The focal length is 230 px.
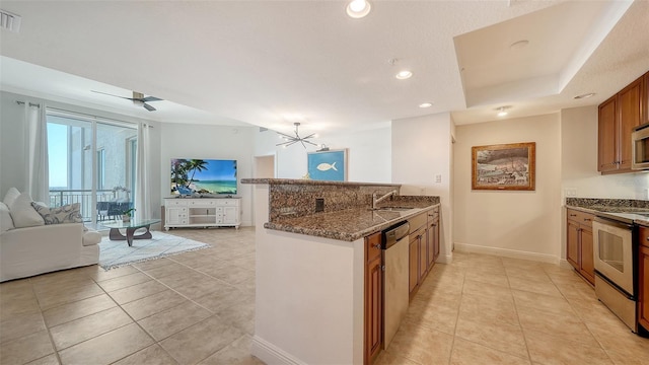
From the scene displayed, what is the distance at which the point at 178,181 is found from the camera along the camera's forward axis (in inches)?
247

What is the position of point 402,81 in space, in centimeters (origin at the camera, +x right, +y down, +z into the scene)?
(86, -112, 260)

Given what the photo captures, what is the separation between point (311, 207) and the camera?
1972 millimetres

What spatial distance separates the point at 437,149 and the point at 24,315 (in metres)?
5.00

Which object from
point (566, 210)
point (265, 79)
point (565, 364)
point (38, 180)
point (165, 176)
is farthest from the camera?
point (165, 176)

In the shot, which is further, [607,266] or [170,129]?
[170,129]

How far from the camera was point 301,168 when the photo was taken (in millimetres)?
6406

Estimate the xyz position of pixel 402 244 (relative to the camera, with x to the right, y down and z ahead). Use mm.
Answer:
(597, 480, 1795)

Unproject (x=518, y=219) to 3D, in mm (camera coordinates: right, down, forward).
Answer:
(3152, 601, 3785)

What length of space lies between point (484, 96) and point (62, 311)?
538 centimetres

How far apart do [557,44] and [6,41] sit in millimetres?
4973

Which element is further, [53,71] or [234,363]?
[53,71]

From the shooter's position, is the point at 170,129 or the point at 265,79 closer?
the point at 265,79

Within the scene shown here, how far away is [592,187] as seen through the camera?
321cm

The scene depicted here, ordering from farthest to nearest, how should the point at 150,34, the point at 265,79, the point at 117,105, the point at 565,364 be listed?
the point at 117,105 → the point at 265,79 → the point at 150,34 → the point at 565,364

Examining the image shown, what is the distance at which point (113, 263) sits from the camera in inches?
135

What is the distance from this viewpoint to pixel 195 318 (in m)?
2.04

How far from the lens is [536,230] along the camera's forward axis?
366cm

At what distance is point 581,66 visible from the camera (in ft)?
7.29

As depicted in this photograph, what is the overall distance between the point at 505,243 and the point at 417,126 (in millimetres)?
2443

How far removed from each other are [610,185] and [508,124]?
147 cm

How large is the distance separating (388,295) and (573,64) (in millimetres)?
3043

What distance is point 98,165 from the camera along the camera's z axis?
528 centimetres
